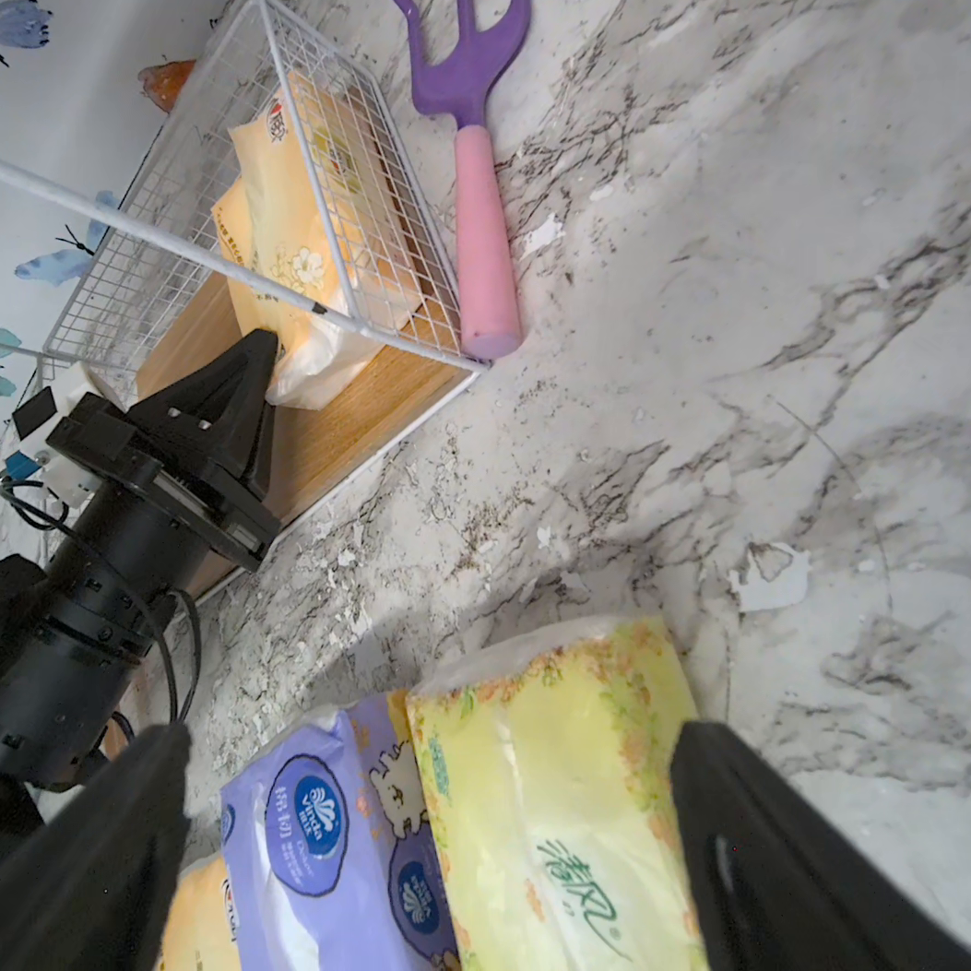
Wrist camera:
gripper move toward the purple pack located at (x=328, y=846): 3.3 centimetres to the left, then 14.4 centimetres down, then 7.4 centimetres forward
